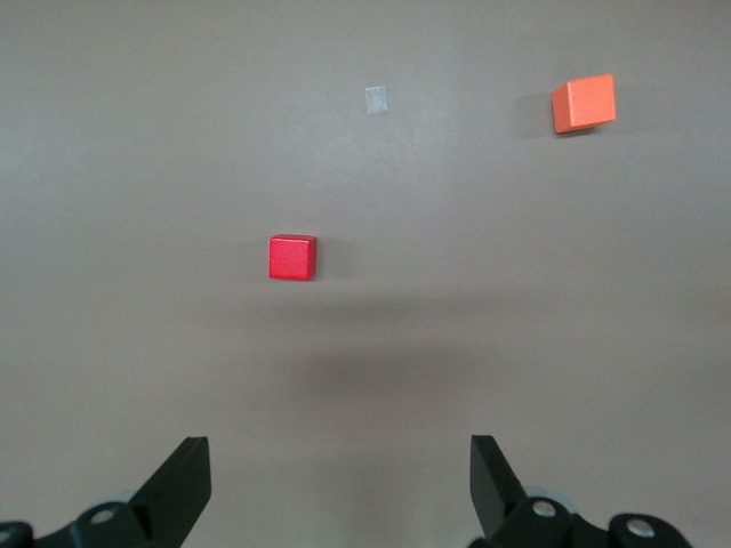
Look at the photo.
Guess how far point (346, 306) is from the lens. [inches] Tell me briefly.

Along the camera's viewing axis, point (346, 306) is 22.7 in out.

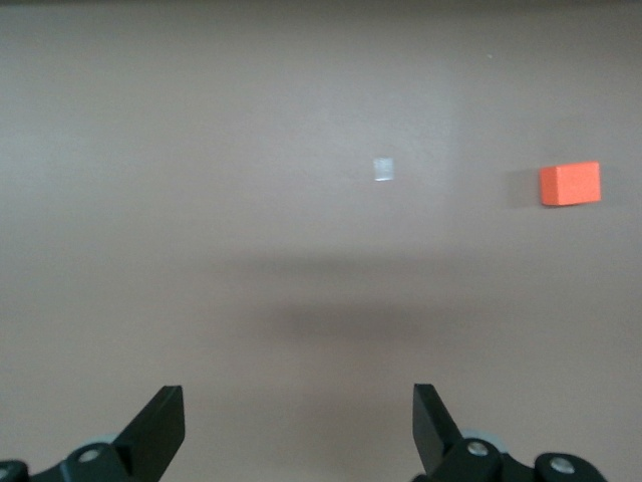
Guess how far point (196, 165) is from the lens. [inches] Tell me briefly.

Along the camera's viewing axis, point (196, 165) is 22.2 in out.

